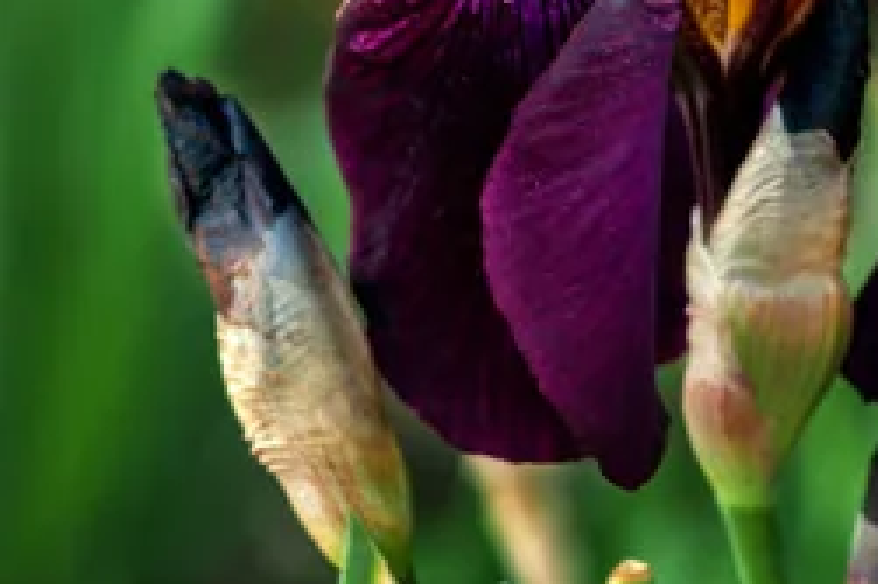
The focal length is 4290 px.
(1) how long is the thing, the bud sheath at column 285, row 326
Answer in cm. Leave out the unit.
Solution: 5.2
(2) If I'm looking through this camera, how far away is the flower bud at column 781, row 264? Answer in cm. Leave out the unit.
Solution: 40.2
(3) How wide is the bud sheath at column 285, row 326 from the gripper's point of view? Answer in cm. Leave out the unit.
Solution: 1.4
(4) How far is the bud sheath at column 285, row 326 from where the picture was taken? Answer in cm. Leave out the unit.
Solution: 41.7
